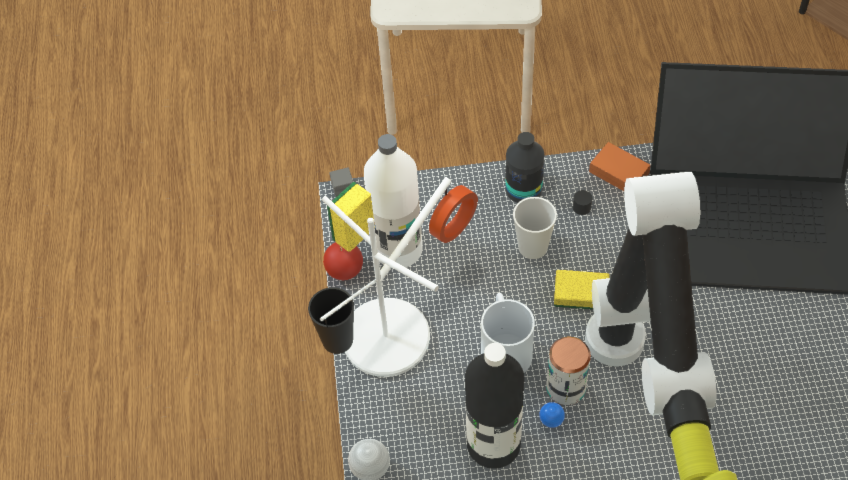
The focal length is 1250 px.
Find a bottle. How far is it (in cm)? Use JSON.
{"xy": [494, 407], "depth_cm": 183.6}
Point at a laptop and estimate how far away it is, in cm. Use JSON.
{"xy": [760, 172], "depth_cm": 229.5}
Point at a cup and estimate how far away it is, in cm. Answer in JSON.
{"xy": [534, 226], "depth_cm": 224.6}
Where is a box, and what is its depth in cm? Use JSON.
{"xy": [617, 166], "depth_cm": 231.1}
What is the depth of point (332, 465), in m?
3.02
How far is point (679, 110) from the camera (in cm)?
225.4
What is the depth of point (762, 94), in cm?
222.4
